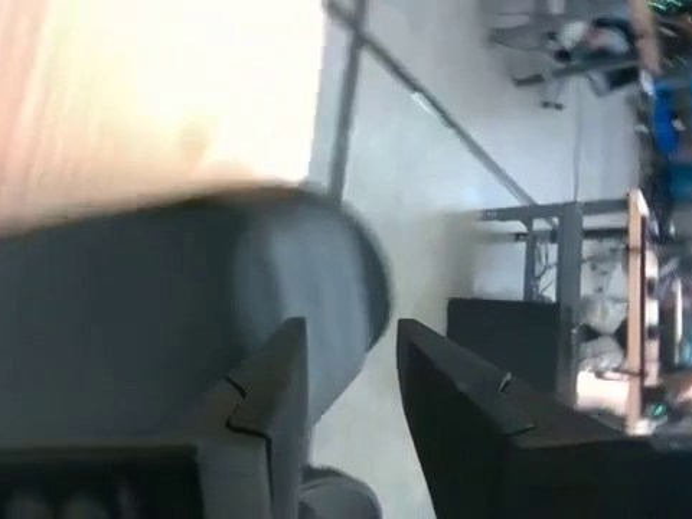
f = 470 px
Prompt: For this image, determine the depth of point 537,231. (in m) Digits only.
Response: 3.10

Prompt: Find the distance between point 622,147 and point 273,260. (in m) Digits only.
Response: 6.77

Prompt: Which of point 531,245 and point 153,366 is the camera farther from?
Response: point 531,245

Prompt: Estimate the distance from the camera to point 376,375. (in m) Digits only.
Response: 2.09

